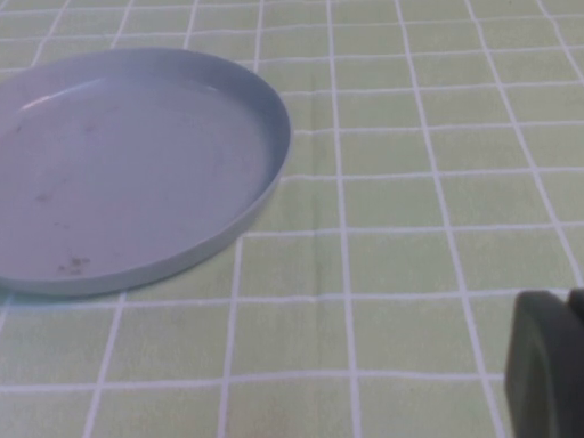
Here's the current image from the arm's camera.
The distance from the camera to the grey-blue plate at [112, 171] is 0.370 meters.
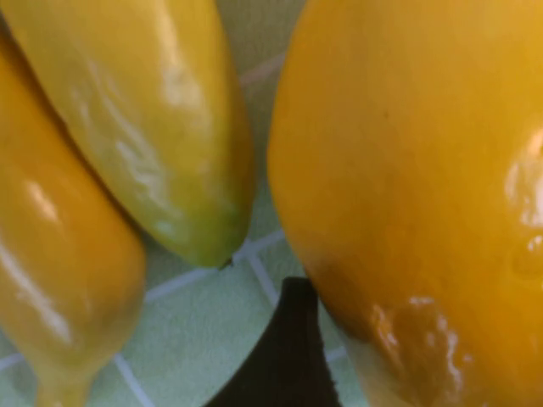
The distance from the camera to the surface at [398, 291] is 0.080 meters.
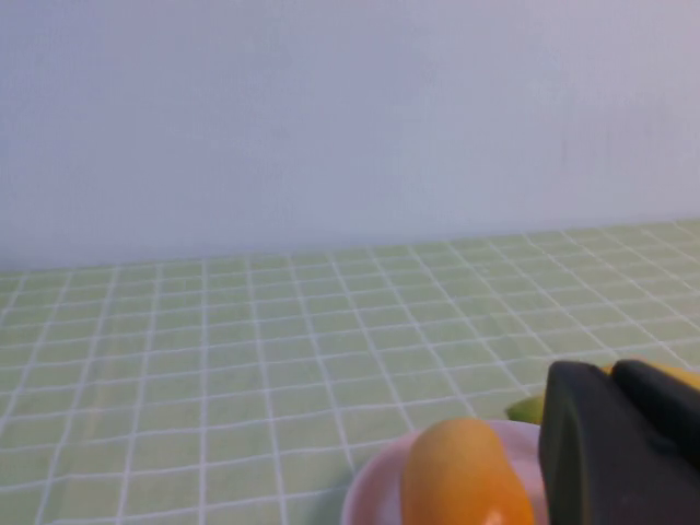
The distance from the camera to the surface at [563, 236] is 0.766 meters.
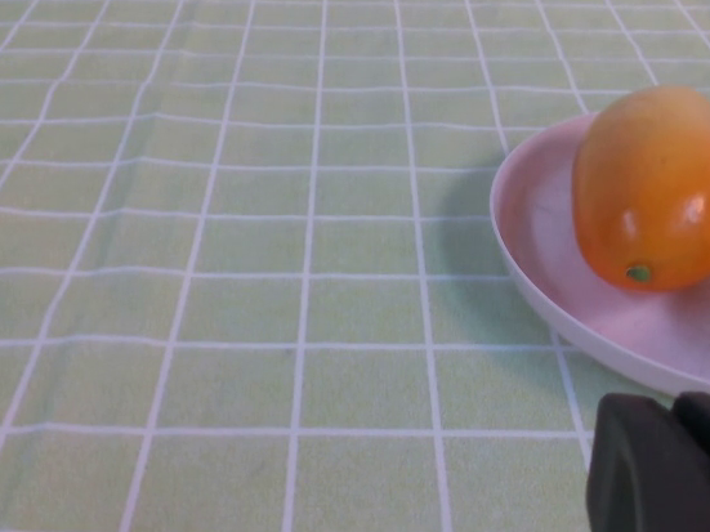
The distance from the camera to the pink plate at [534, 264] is 0.323 meters.
